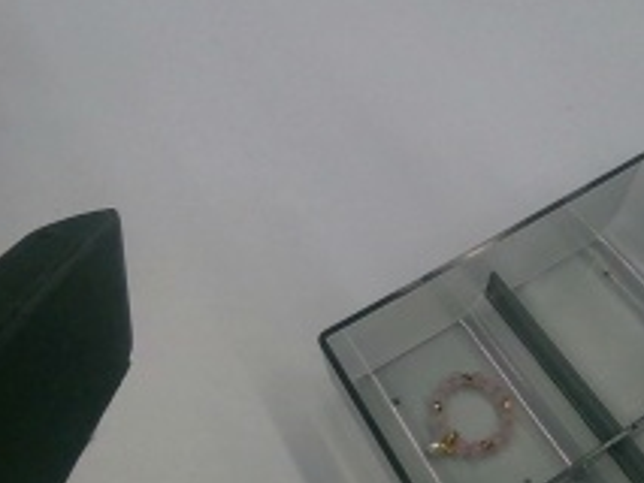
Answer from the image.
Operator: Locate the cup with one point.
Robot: This photo doesn't show any cup.
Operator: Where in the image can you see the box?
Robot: column 603, row 336
